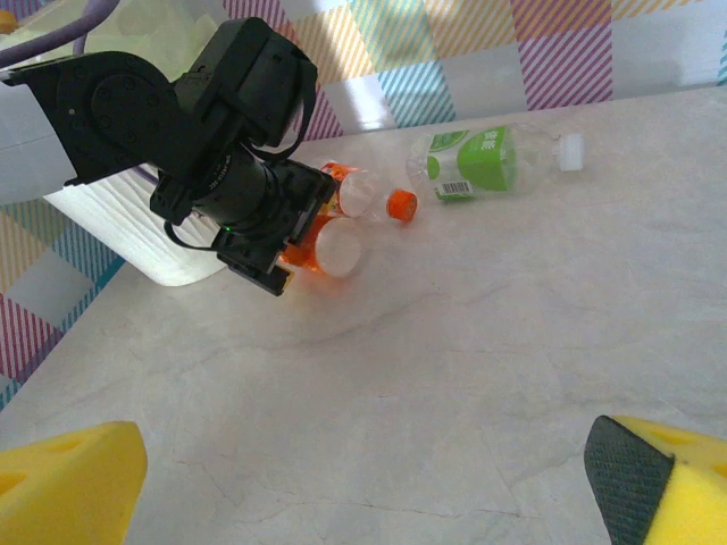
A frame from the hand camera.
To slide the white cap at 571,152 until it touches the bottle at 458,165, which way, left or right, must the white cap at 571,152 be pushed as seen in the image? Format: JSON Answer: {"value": "left"}
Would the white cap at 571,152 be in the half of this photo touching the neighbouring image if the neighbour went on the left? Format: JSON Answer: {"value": "no"}
